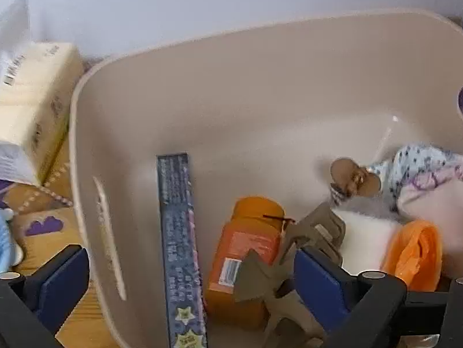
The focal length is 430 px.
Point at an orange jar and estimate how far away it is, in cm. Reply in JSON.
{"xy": [245, 241], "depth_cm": 26.1}
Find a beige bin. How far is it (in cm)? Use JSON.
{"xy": [310, 49], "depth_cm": 31.2}
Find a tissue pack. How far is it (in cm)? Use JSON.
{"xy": [15, 113], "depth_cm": 31.9}
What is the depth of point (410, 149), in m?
0.32
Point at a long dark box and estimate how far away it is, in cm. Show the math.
Location: (182, 263)
Endpoints: (162, 263), (198, 260)
Apparent span = sqrt((198 - 162)^2 + (263 - 260)^2) = 36 px
True span ≈ 2.4 cm
Depth = focal length * true span / apparent span = 430 * 2.4 / 36 = 28.7 cm
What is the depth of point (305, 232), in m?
0.23
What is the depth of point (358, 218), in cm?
25.1
